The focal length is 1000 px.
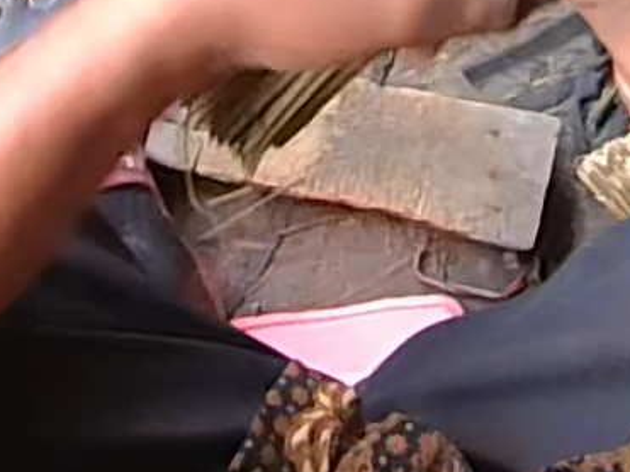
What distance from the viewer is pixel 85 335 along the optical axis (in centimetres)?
48.5

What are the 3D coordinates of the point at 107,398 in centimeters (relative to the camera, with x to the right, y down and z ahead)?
(-10.3, 7.9, 49.0)

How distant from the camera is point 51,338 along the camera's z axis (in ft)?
1.558

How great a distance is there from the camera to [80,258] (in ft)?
1.591

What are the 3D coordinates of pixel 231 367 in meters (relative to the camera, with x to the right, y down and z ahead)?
(-0.044, 0.067, 0.516)

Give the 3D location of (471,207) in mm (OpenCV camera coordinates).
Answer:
(115, -23, 781)

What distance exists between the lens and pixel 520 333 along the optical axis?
56.6cm

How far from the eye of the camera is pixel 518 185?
0.783m

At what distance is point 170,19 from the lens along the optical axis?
0.296 m

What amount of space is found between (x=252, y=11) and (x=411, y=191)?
1.614ft

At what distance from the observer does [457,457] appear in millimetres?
485

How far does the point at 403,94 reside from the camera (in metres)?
0.779

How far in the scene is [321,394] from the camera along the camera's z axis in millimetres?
511

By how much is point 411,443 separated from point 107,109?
246mm
